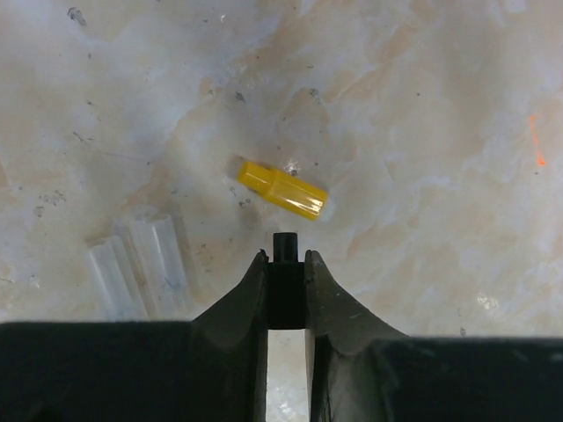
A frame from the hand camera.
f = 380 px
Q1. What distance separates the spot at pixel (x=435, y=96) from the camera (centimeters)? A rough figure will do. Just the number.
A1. 17

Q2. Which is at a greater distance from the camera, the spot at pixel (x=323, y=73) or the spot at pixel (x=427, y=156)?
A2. spot at pixel (x=427, y=156)

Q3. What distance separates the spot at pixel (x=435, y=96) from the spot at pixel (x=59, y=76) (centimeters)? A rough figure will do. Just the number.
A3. 15

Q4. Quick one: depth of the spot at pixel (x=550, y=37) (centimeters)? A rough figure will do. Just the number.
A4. 18

